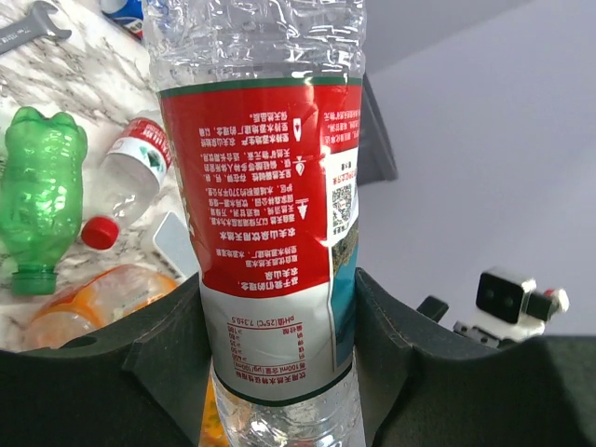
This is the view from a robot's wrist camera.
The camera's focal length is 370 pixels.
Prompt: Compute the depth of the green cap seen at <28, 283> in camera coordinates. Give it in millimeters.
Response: roughly 294 millimeters

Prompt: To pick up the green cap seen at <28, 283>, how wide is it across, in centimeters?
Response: roughly 1.9 centimeters

